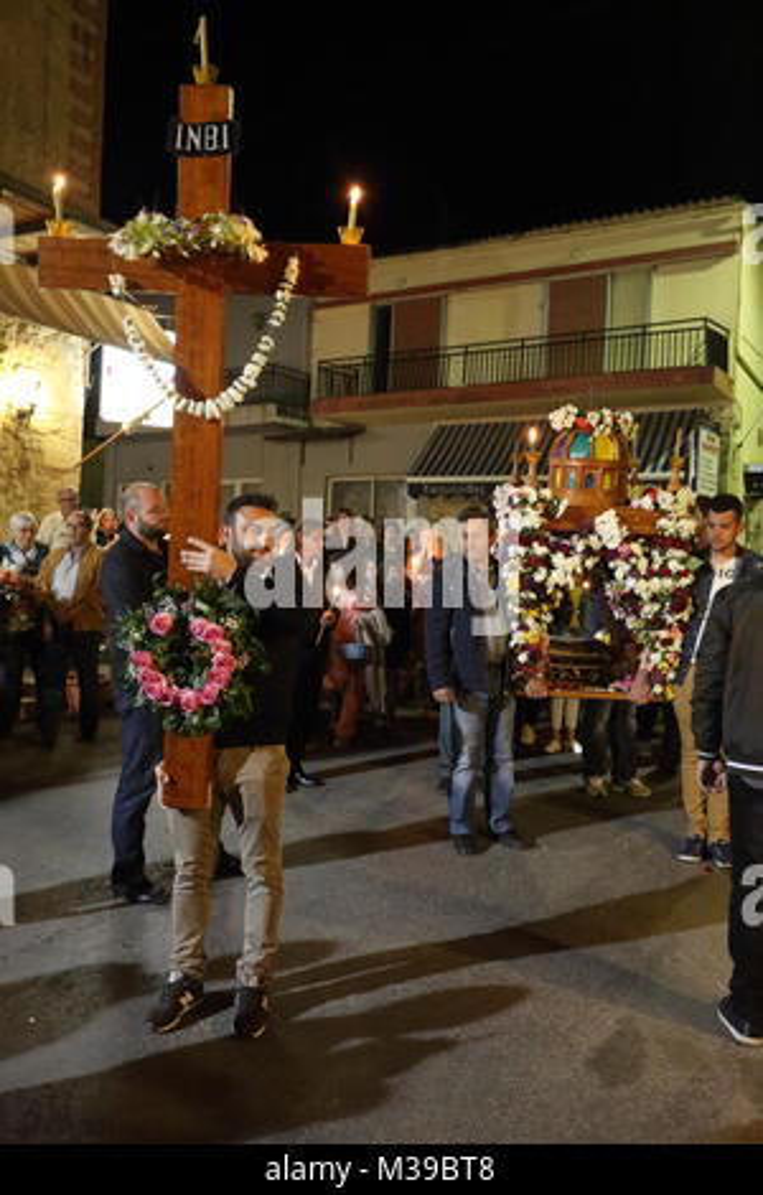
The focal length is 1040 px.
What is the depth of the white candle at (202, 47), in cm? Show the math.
Endpoints: (201, 16), (202, 71)
True span ≈ 24.0 cm
Span in the image = √((202 − 201)² + (71 − 16)²) = 55 px
Depth = focal length × true span / span in the image = 1040 × 24.0 / 55 = 453.8 cm
